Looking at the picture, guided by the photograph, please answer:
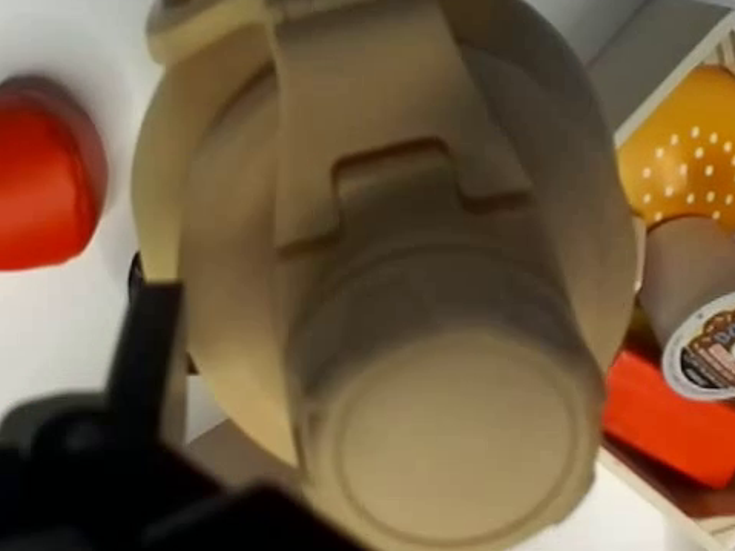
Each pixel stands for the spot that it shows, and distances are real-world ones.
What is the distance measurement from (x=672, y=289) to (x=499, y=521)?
0.251 meters

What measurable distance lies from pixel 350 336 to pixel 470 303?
16mm

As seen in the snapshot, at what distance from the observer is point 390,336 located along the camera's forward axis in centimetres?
14.1

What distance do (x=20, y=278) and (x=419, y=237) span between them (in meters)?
0.302

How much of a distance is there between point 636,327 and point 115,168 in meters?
0.194

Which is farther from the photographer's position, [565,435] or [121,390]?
[565,435]

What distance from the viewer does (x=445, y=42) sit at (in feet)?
0.504

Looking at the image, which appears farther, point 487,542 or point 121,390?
point 487,542

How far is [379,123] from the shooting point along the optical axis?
0.153 m

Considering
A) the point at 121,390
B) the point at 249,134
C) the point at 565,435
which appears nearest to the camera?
the point at 121,390

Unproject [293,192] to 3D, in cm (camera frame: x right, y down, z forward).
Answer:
(-1.0, -1.2, 15.5)

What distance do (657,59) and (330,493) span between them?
263 mm

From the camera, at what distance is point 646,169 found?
0.397 metres

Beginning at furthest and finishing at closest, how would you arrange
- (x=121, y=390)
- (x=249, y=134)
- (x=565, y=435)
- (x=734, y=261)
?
(x=734, y=261) > (x=249, y=134) > (x=565, y=435) > (x=121, y=390)

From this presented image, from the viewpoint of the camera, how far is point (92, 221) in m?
0.381

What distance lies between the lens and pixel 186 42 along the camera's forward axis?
18.4 cm

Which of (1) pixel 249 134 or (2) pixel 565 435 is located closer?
(2) pixel 565 435

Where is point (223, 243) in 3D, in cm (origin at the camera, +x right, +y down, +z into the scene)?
(-2.2, -0.5, 17.2)

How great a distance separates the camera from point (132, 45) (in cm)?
39.6

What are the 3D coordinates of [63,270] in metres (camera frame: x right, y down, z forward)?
(-0.115, -0.002, 0.419)

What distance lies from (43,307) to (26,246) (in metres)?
0.054

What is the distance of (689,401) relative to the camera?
1.312ft

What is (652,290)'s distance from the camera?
15.45 inches
